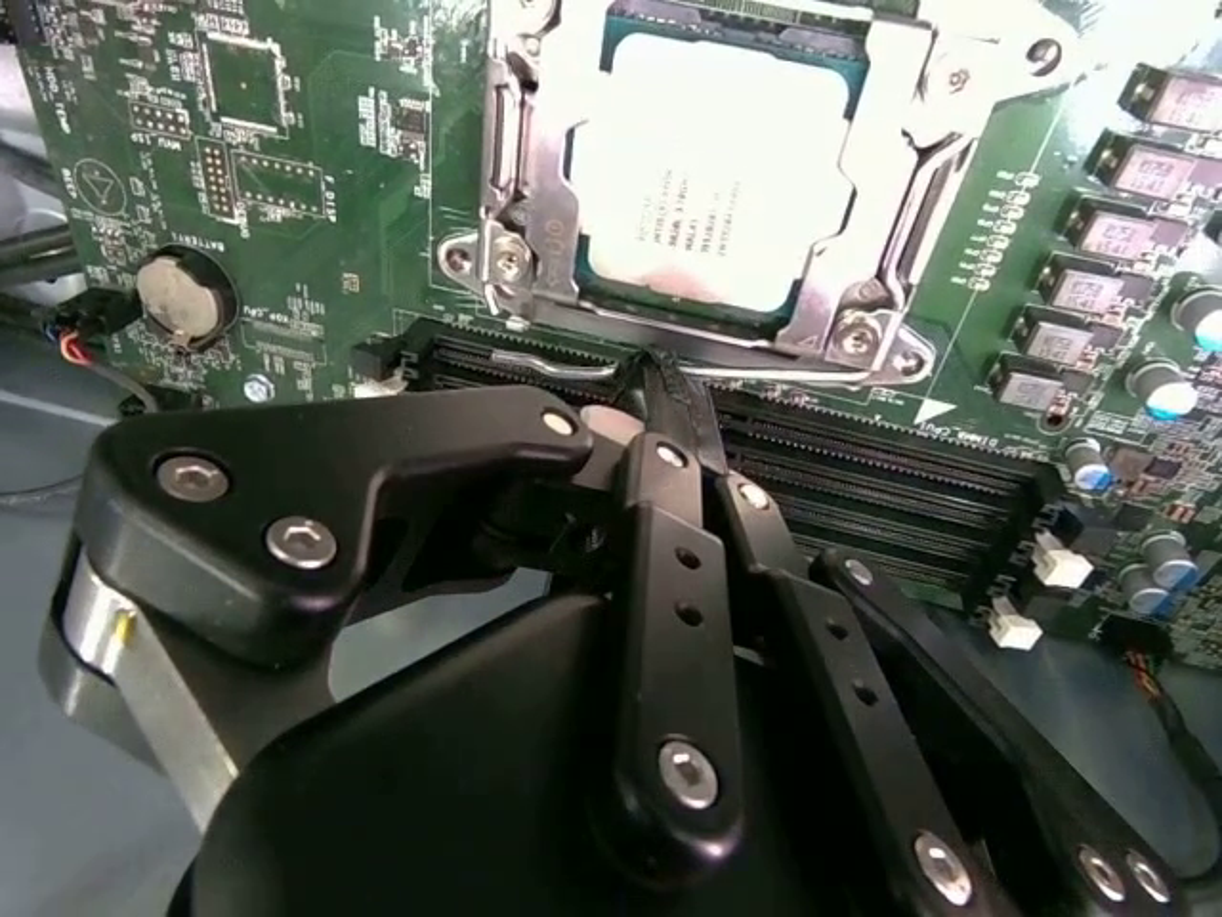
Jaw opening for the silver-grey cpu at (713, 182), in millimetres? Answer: 49 mm
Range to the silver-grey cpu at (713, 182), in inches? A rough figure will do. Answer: 5 in
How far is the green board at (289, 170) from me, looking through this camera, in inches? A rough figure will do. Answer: 6 in
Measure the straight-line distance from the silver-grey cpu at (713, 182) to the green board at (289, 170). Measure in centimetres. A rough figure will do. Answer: 9 cm
